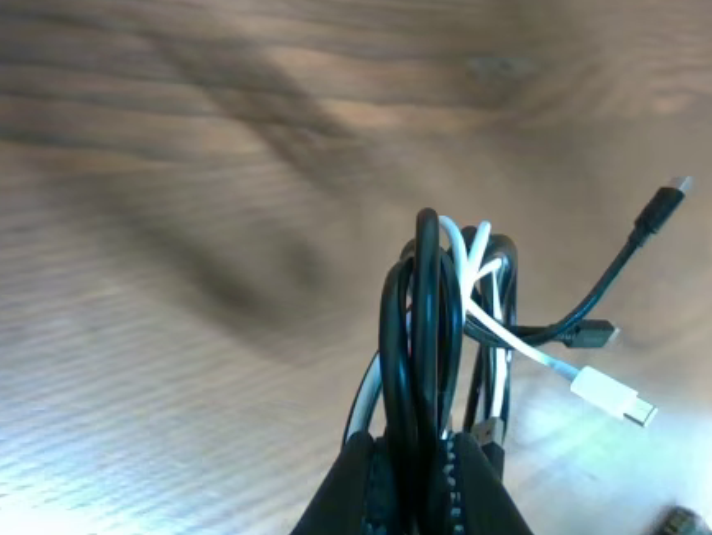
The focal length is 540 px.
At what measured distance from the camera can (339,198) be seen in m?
0.289

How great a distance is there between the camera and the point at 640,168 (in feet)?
1.610

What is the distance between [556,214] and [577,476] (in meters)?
0.210

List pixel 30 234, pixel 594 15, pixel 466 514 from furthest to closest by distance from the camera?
pixel 594 15 → pixel 30 234 → pixel 466 514

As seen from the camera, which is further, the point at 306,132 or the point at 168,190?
the point at 306,132

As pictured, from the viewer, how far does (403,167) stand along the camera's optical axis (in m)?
0.316

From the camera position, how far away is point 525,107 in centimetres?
38.9

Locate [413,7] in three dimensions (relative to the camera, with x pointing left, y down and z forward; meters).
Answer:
(-0.036, -0.160, 0.328)

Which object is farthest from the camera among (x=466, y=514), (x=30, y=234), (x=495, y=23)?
(x=495, y=23)

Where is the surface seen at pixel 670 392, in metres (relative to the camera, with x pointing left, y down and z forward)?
(-0.319, 0.127, 0.506)

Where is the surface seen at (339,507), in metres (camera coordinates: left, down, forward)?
(0.002, 0.030, 0.067)

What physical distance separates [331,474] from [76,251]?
178 mm

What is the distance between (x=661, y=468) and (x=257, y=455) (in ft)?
1.418

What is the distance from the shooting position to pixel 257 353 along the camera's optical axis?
25.8 cm

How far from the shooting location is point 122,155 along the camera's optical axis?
229 mm

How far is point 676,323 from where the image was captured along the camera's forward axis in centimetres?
52.4

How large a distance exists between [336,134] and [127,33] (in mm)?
104

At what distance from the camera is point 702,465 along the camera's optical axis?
548 mm

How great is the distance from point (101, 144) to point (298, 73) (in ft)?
0.336

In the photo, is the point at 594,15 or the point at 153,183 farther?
the point at 594,15

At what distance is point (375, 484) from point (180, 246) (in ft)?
0.609

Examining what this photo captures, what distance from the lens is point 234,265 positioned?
0.254 metres

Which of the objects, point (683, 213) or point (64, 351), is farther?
point (683, 213)
